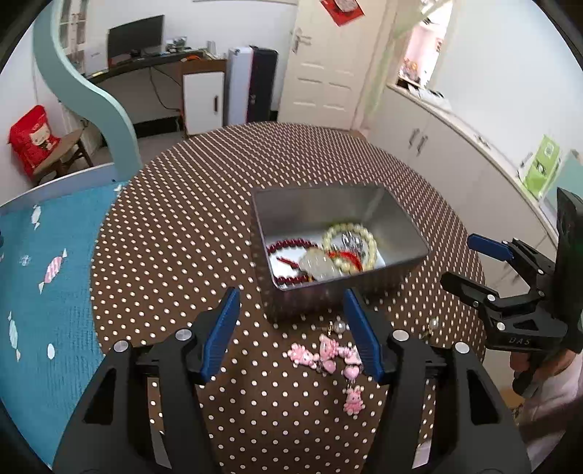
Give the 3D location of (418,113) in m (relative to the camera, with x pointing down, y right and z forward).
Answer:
(-0.622, 0.640, 0.885)

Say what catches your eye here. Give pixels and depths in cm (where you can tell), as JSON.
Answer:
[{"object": "pale green bead bracelet", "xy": [366, 233]}, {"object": "pale jade pendant", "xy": [318, 263], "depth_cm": 20.6}, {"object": "silver tin", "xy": [321, 193], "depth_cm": 20.7}, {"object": "pearl earring", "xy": [338, 327], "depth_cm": 17.8}, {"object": "pink charm bracelet", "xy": [328, 356]}, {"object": "red bead bracelet", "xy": [287, 245]}]

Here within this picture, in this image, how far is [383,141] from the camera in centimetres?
118.0

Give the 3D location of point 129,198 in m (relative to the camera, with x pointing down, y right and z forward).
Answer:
(-0.049, -0.218, 0.238)

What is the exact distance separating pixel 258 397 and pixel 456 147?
1085 millimetres

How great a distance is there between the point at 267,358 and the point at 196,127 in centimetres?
159.5

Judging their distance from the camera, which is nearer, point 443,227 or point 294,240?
point 294,240

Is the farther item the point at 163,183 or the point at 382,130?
the point at 382,130

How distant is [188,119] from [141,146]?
2.393 feet

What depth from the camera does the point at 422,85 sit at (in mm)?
3712

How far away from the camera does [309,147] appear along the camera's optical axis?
382 mm

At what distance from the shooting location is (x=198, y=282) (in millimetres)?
191

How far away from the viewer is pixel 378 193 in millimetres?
227

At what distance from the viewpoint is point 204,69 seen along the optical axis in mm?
1031

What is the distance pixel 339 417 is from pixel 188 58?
1.630 meters

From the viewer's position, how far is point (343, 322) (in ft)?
0.596

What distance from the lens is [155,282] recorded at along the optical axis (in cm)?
18.0

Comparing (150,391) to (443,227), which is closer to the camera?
(150,391)
